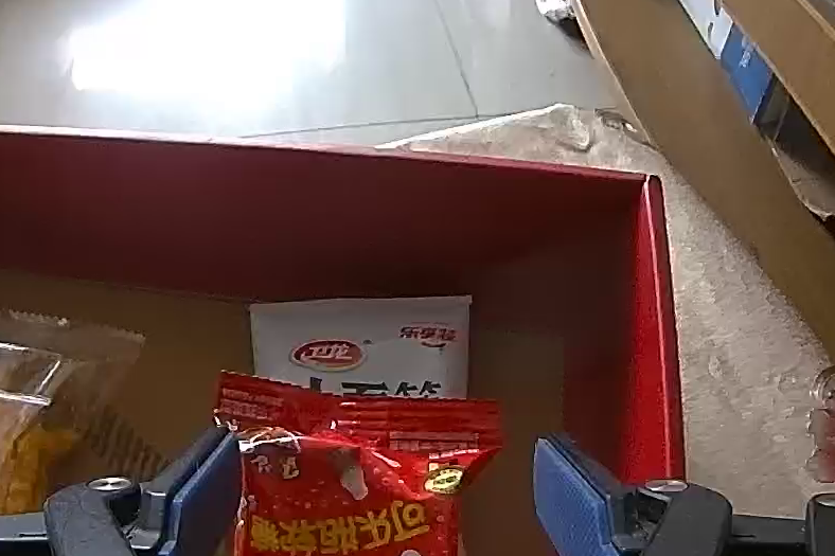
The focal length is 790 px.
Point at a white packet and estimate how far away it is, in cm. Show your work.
Pixel: (362, 345)
Edge pixels: (252, 347), (468, 347)
Apparent span = 468 − 252 = 216 px
Actual span ≈ 6.7 cm
Depth = focal length × actual span ÷ apparent span = 790 × 6.7 ÷ 216 = 24.5 cm
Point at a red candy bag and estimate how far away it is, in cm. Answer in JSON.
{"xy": [357, 536], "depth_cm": 18.0}
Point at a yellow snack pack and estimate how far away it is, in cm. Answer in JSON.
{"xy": [13, 398], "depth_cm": 20.4}
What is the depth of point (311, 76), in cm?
83.9
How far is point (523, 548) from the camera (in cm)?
21.6
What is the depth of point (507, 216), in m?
0.238
